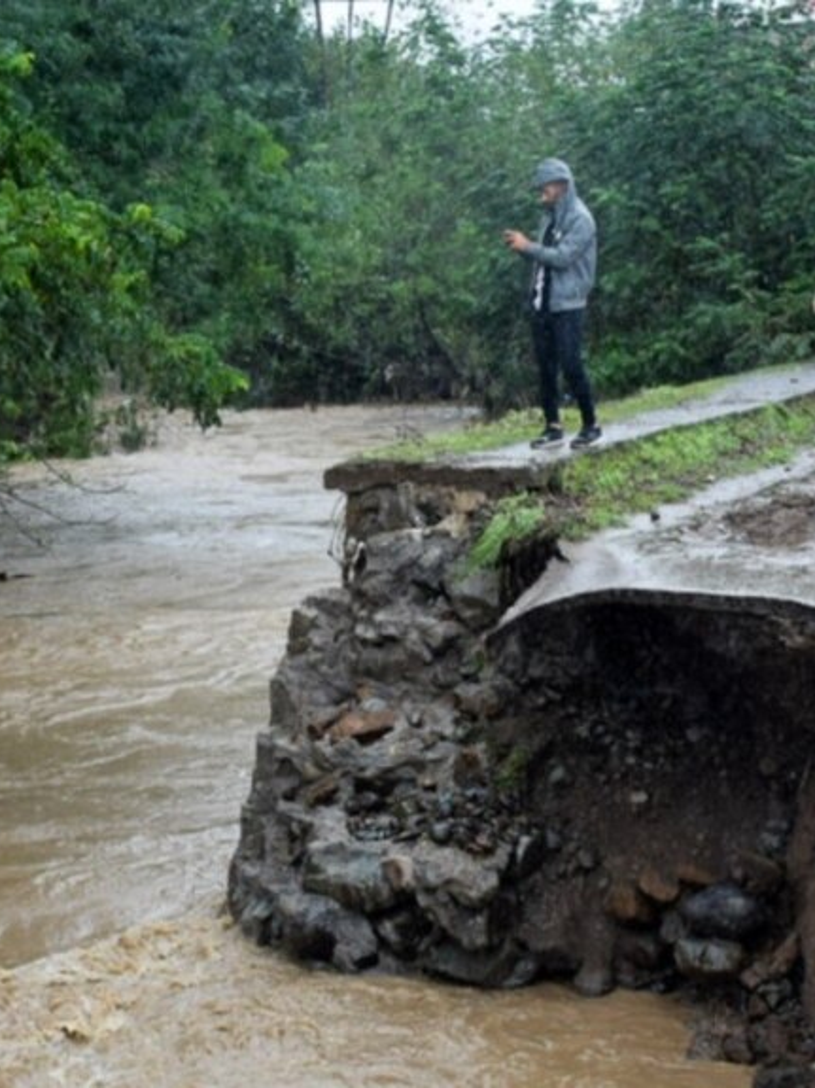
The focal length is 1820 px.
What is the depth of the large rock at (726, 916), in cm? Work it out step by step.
Edges: (677, 908), (765, 919)
True size ~ 37.6 cm
Size in the image = sqrt((765 - 677)**2 + (919 - 908)**2) = 89 px
Depth = focal length * true size / size in the image = 1820 * 37.6 / 89 = 768.9 cm
